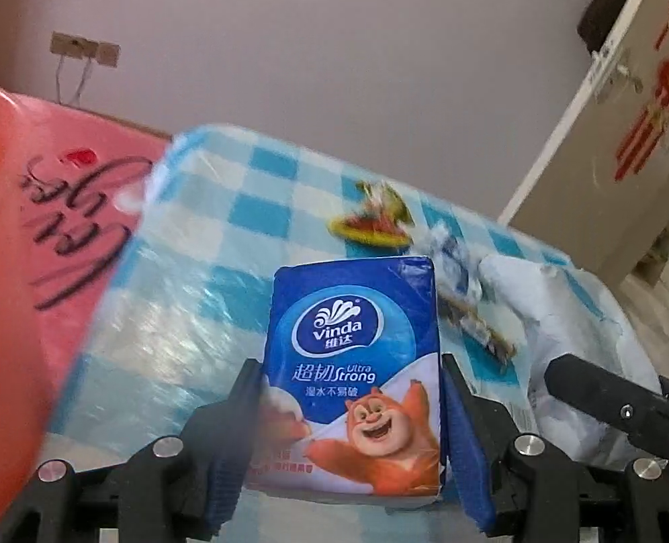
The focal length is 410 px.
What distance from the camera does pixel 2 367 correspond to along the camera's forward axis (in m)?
0.155

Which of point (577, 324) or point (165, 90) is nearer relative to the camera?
point (577, 324)

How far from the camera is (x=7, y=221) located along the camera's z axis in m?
0.367

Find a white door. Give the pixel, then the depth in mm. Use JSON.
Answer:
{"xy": [665, 80], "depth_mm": 935}

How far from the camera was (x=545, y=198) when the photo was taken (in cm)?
119.3

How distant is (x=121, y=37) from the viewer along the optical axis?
121.2 centimetres

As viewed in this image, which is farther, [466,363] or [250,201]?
[250,201]

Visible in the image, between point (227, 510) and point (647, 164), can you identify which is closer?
point (227, 510)

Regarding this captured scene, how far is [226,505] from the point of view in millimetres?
74

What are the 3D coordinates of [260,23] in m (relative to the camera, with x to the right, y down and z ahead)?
(-0.261, -0.847, 1.211)

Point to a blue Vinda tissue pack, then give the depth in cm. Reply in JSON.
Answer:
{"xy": [356, 362], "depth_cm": 10.6}

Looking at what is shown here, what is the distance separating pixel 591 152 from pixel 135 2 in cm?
166.1

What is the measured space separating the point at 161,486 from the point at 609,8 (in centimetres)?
159.2

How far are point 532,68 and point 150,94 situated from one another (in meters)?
1.448

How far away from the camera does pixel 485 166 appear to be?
1537mm

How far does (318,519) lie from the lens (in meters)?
0.197

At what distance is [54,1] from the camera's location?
1.072 meters

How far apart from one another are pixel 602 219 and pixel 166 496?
170.1 cm

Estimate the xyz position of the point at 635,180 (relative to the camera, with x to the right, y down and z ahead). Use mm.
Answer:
(1158, -345, 1250)
